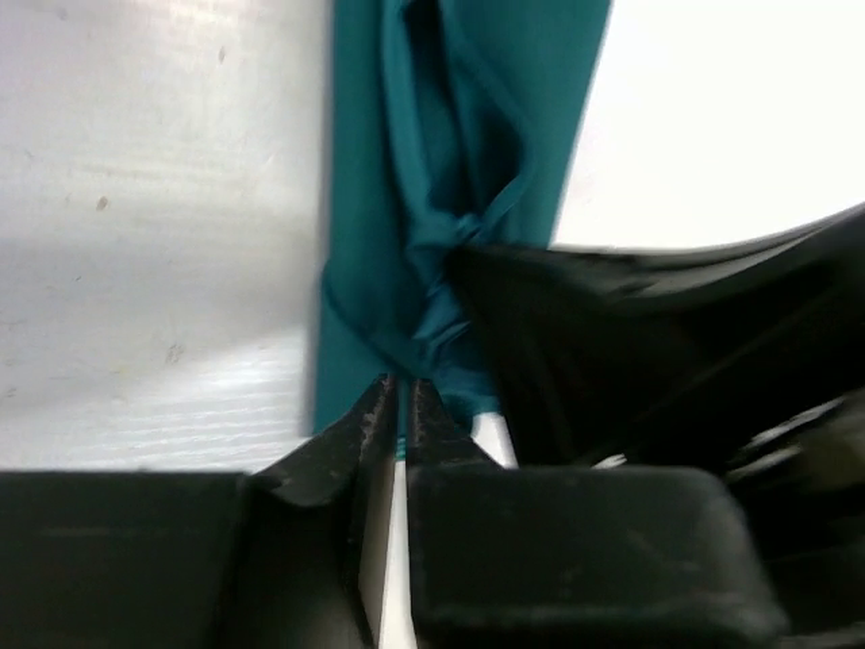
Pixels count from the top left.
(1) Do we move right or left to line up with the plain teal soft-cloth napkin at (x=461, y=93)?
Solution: Right.
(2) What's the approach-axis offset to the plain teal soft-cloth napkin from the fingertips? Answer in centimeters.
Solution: Approximately 6.7 cm.
